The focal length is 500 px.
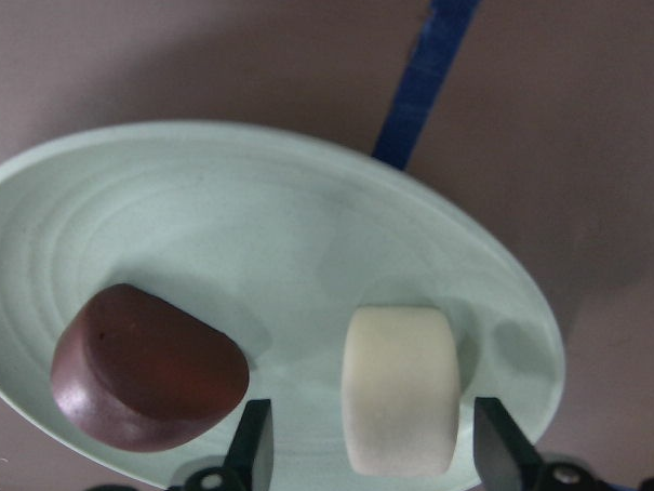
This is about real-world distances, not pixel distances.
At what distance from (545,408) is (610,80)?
0.326 ft

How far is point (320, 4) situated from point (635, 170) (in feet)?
0.293

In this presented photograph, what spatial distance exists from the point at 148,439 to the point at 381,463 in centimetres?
7.4

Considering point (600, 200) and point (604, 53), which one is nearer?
point (604, 53)

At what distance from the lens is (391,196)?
133mm

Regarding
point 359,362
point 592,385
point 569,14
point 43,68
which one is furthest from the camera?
point 592,385

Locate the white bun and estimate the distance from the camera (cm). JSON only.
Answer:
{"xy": [400, 388], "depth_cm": 14.7}

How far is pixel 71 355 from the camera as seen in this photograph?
15.6 centimetres

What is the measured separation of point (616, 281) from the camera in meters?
0.153

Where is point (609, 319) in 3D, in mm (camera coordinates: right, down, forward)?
(93, 25, 164)

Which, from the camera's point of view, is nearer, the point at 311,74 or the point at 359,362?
the point at 311,74

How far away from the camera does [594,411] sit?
0.653ft

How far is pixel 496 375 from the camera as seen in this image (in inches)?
6.77

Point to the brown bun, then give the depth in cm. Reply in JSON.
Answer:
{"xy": [146, 369], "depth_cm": 15.7}

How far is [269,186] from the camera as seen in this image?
0.140 m

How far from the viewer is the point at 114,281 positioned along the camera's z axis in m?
0.174

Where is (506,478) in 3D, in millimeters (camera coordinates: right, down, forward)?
(43, 56, 120)

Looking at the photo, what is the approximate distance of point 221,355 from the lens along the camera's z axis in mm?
177
